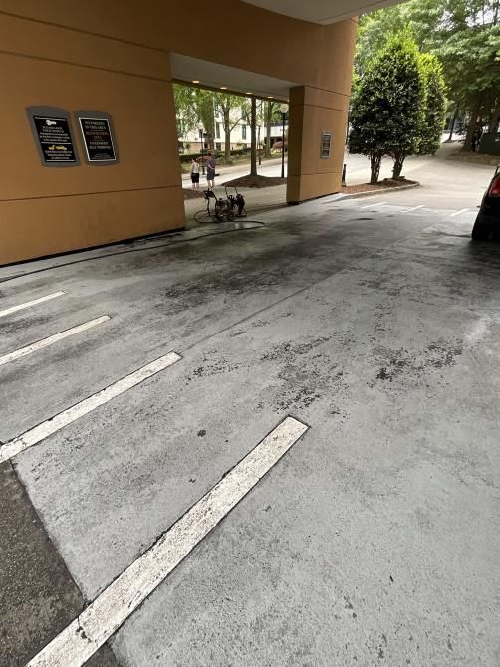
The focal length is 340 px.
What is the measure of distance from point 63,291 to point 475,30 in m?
35.9

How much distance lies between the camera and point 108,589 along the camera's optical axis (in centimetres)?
159

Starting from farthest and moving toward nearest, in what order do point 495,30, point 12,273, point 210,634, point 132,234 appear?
1. point 495,30
2. point 132,234
3. point 12,273
4. point 210,634

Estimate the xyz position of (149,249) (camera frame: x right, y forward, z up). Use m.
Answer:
(-2.20, 7.49, 1.85)

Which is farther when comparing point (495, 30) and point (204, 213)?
point (495, 30)

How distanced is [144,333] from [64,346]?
840 millimetres

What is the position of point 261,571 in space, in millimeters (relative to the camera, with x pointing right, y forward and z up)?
(55, 1651, -1155)

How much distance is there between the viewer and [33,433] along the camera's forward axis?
2525mm

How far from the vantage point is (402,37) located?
51.1ft

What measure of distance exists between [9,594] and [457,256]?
7.54m

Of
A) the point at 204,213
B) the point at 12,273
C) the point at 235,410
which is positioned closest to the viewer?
the point at 235,410

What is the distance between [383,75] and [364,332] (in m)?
17.2

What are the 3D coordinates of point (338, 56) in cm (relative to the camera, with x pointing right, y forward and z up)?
(322, 1247, 1014)

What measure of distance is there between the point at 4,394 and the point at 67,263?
4.35 m

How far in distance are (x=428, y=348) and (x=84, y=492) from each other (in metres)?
3.24

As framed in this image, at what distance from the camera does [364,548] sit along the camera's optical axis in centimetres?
174

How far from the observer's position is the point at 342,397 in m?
2.79

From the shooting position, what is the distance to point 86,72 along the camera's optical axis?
6.50m

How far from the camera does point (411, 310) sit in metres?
4.31

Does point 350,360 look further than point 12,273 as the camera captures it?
No

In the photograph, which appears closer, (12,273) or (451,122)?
(12,273)

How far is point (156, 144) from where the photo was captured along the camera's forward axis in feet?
26.3

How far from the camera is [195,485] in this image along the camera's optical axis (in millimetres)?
2094
